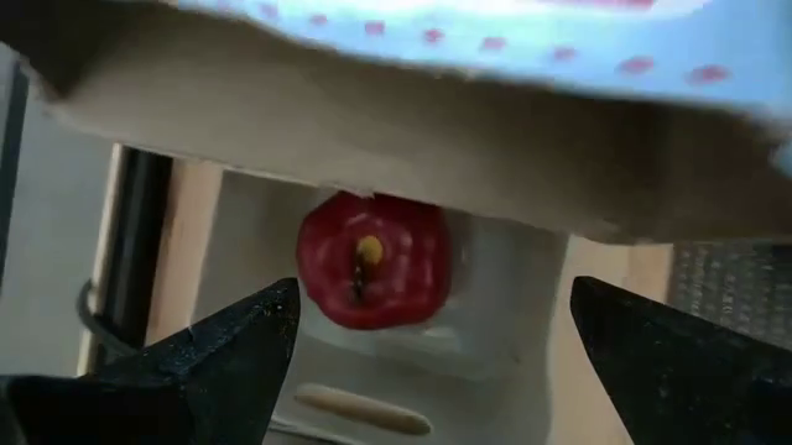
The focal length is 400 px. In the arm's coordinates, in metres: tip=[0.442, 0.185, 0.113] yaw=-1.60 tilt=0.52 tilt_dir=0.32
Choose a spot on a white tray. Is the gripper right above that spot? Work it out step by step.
White tray: pixel (495, 297)
Spot straight below the gripper: (449, 291)
Offset right in the picture ≈ 0.019 m
Offset up in the picture ≈ -0.004 m
Picture right, in the arm's axes = (cos(yaw), sin(yaw)) = (cos(-1.60), sin(-1.60)) = (-0.029, -1.000)
Picture up, in the arm's axes = (-sin(yaw), cos(yaw)) = (1.000, -0.029)
Move = offset right × picture right + offset up × picture up = 0.019 × (-0.029, -1.000) + (-0.004) × (1.000, -0.029) = (-0.005, -0.019) m
Target = tip + move = (0.442, 0.185) + (-0.005, -0.019) = (0.437, 0.166) m
Length of the move = √((-0.005)² + (-0.019)²) = 0.01965 m
Lined up (within 0.02 m)? 0.01965 < 0.02, so yes
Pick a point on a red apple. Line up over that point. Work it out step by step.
Red apple: pixel (373, 258)
Spot straight below the gripper: (449, 291)
Offset right in the picture ≈ -0.027 m
Offset up in the picture ≈ 0.012 m
Picture right, in the arm's axes = (cos(yaw), sin(yaw)) = (cos(-1.60), sin(-1.60)) = (-0.029, -1.000)
Picture up, in the arm's axes = (-sin(yaw), cos(yaw)) = (1.000, -0.029)
Move = offset right × picture right + offset up × picture up = -0.027 × (-0.029, -1.000) + 0.012 × (1.000, -0.029) = (0.013, 0.027) m
Target = tip + move = (0.442, 0.185) + (0.013, 0.027) = (0.455, 0.212) m
Length of the move = √(0.013² + 0.027²) = 0.030 m
Lined up before moving (within 0.02 m)? 0.030 ≥ 0.02, so no
